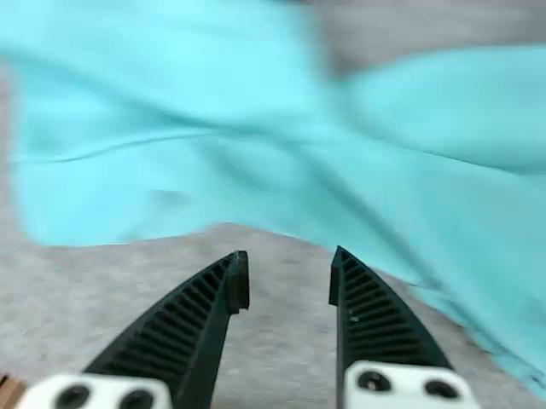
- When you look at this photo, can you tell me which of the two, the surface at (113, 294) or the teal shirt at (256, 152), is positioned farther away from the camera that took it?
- The surface at (113, 294) sits farther back.
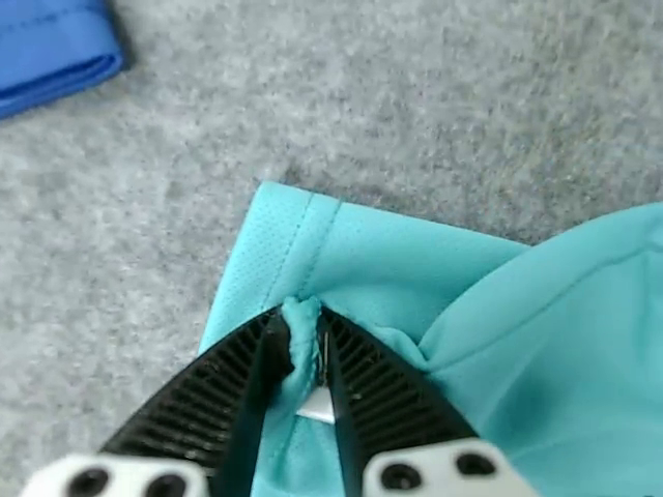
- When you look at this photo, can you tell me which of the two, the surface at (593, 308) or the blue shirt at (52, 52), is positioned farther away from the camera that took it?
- The surface at (593, 308) sits farther back.
